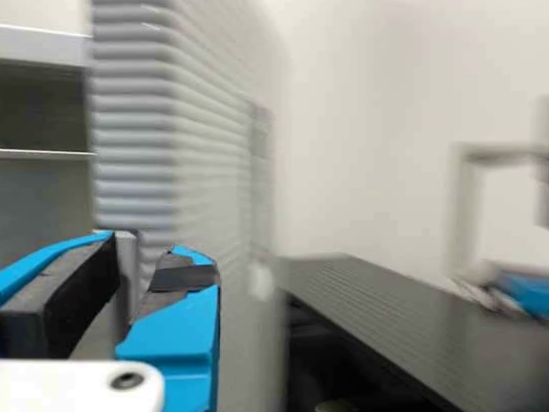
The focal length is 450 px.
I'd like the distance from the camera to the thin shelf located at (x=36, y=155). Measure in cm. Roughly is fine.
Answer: 41
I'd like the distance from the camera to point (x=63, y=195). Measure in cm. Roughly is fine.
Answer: 43
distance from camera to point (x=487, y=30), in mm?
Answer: 741
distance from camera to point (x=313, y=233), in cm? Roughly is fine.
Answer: 86
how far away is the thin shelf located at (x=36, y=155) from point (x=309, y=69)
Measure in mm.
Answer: 516
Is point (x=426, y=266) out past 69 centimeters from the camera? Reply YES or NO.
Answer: YES
